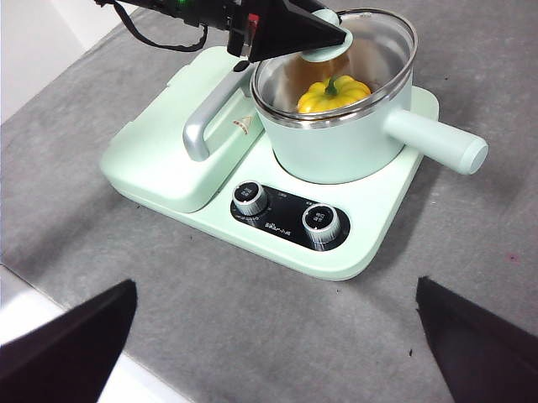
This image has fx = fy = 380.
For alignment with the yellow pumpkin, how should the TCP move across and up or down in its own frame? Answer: 5.6 cm right / 3.2 cm up
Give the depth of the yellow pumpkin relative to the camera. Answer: About 39.5 cm
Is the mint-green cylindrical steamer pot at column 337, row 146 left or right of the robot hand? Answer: Right
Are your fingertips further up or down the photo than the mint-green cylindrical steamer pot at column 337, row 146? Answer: Down
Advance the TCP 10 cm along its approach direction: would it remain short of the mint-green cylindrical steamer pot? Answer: Yep
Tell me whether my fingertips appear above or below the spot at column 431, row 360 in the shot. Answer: Above
